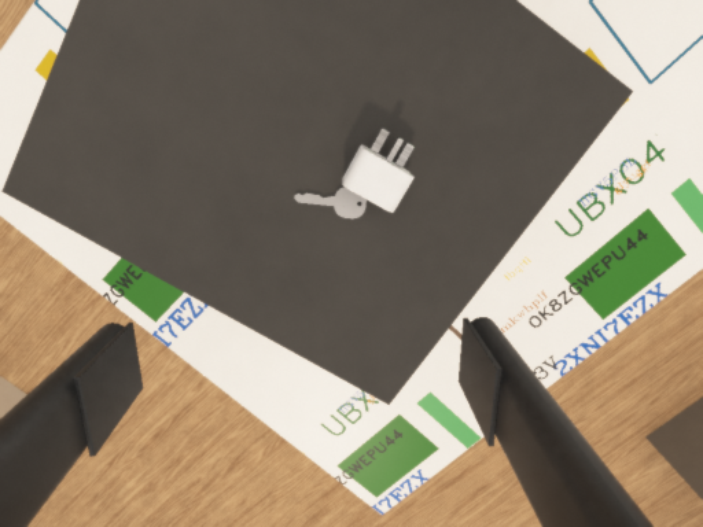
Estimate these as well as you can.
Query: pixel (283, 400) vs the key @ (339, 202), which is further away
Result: pixel (283, 400)
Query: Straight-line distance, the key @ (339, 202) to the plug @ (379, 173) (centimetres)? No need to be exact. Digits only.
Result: 6
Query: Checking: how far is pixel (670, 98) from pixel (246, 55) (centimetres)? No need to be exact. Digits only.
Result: 32
